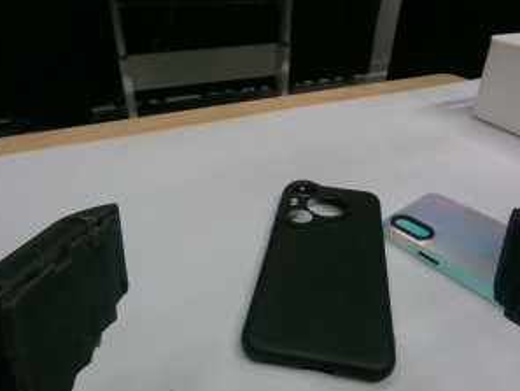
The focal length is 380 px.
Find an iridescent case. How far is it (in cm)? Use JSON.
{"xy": [438, 228], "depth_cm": 27.5}
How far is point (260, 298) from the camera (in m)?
0.211
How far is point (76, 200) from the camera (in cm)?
29.9
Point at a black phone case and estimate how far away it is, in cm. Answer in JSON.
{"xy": [317, 327], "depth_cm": 19.7}
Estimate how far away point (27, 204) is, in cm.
29.2
